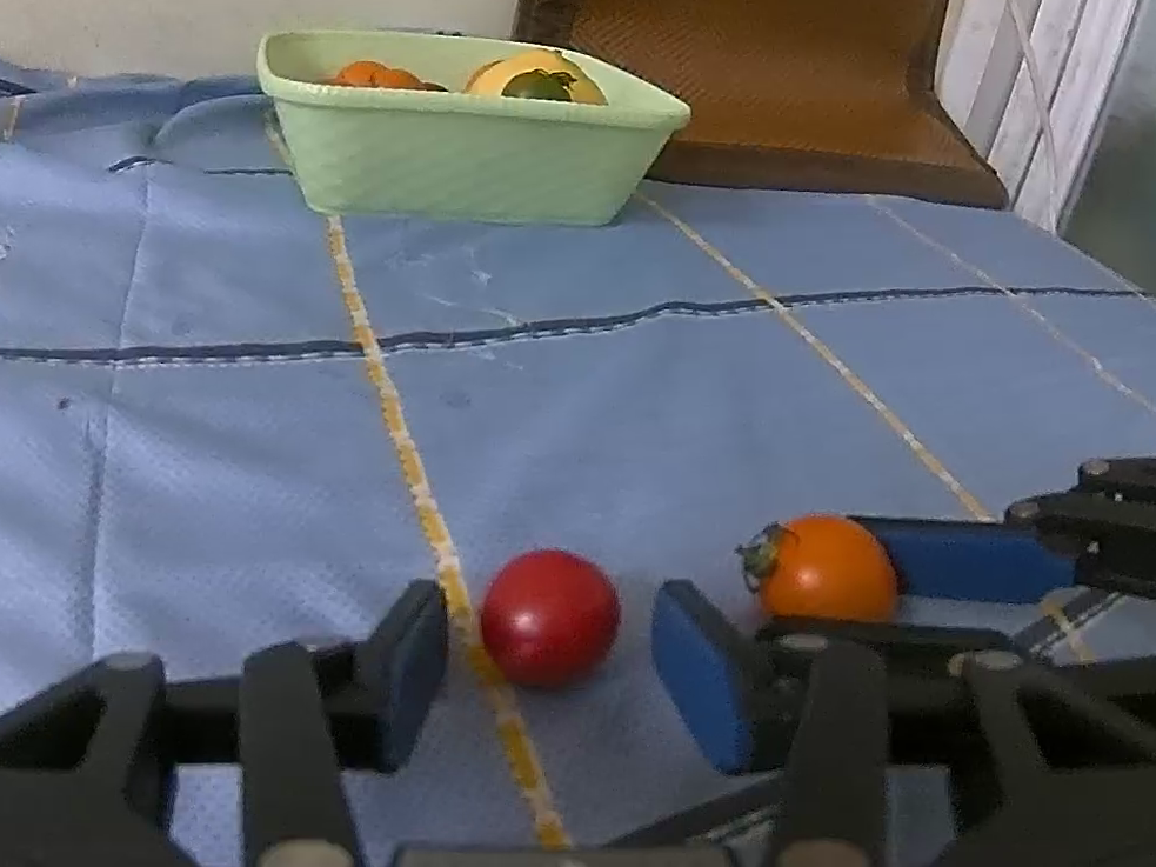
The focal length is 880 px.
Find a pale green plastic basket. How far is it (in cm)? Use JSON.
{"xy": [368, 151], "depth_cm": 29.8}
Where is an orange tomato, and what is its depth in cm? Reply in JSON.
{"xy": [820, 565], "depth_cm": 17.0}
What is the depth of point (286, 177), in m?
0.351
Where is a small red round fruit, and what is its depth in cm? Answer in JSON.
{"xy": [552, 607], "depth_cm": 15.0}
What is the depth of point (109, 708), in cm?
7.8
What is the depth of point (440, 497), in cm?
19.7
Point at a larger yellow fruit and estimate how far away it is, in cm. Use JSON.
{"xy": [545, 77], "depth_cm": 31.9}
